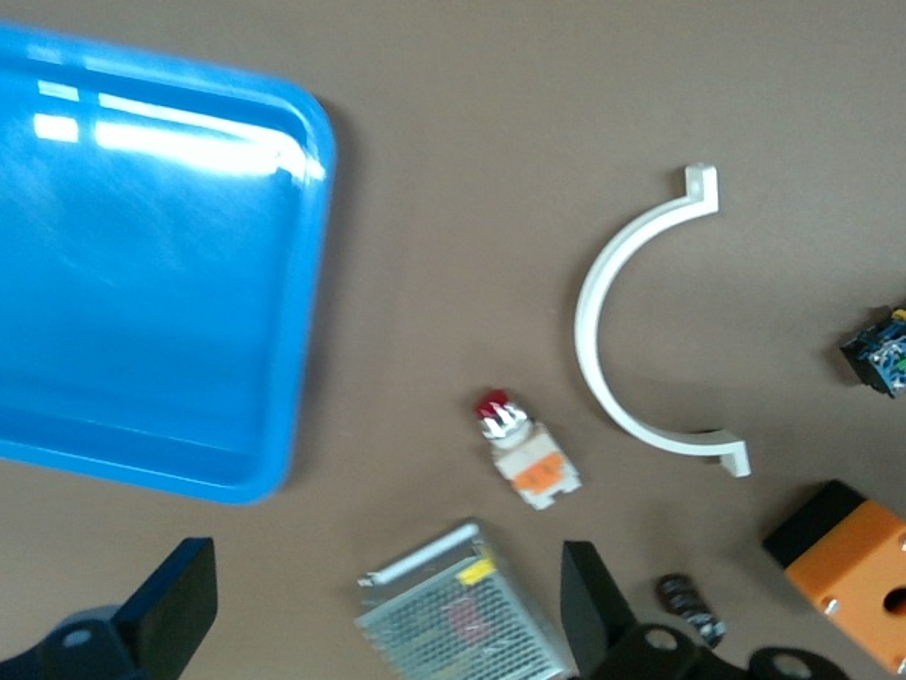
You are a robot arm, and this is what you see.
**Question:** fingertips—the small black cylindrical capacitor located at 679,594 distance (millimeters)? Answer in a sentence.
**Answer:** The distance from the fingertips to the small black cylindrical capacitor located at 679,594 is 315 millimeters.

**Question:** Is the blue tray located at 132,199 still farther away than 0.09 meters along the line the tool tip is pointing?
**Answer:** yep

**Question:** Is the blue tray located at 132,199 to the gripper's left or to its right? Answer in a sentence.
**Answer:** With the gripper as reference, the blue tray located at 132,199 sits to the left.

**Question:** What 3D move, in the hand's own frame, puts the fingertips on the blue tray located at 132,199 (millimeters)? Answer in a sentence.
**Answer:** The fingertips will meet the blue tray located at 132,199 after a gripper-frame move of 176 millimeters to the left, 140 millimeters up and 219 millimeters forward.

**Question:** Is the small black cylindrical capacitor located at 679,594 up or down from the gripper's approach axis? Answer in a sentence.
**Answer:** In gripper coordinates, the vertical direction toward the small black cylindrical capacitor located at 679,594 is down.

